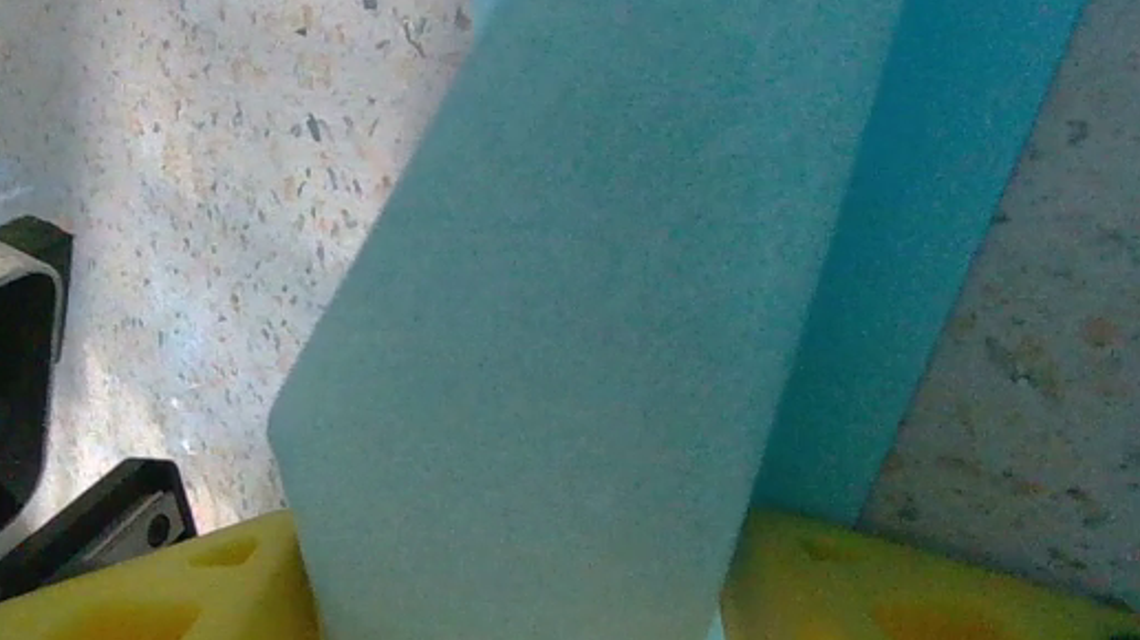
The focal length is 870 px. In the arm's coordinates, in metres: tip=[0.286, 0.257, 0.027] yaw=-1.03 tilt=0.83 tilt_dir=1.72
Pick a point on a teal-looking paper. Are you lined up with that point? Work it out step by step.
Teal-looking paper: at (521, 418)
Spot straight below the gripper: (525, 554)
Error right in the image ≈ 0.013 m
Error up in the image ≈ 0.023 m
Image right, in the arm's axes = (cos(yaw), sin(yaw)) = (cos(-1.03), sin(-1.03)) = (0.515, -0.857)
Image up, in the arm's axes = (-sin(yaw), cos(yaw)) = (0.857, 0.515)
Move = error right × image right + error up × image up = 0.013 × (0.515, -0.857) + 0.023 × (0.857, 0.515) = (0.026, 0.001) m
New position = tip + move = (0.286, 0.257) + (0.026, 0.001) = (0.312, 0.258) m
Length of the move = √(0.026² + 0.001²) = 0.026 m
Lined up (within 0.02 m)? 0.026 ≥ 0.02, so no
